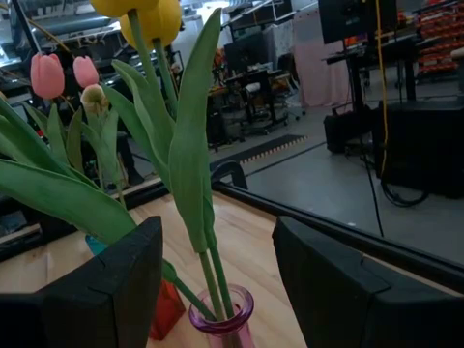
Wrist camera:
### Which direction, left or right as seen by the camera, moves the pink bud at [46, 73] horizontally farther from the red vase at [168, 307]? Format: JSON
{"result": "left"}

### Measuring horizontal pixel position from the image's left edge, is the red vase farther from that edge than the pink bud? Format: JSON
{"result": "yes"}

